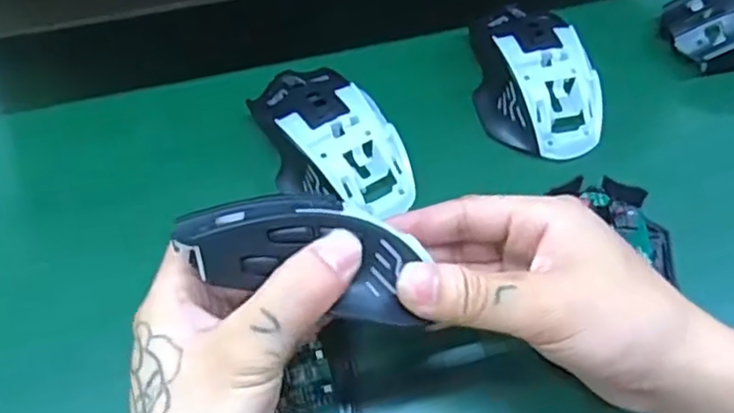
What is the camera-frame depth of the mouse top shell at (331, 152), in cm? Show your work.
Edges: (247, 100), (413, 203)
Physical span parallel to the image plane ≈ 11.1 cm
Span in the image = √((413 - 247)² + (203 - 100)²) = 195 px
Focal length ≈ 660 px
Depth = focal length × physical span / span in the image = 660 × 11.1 / 195 = 37.6 cm
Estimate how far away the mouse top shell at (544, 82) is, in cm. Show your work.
Edges: (543, 11), (543, 159)
Physical span parallel to the image plane ≈ 9.0 cm
Span in the image = 159 - 11 = 148 px
Depth = focal length × physical span / span in the image = 660 × 9.0 / 148 = 40.1 cm
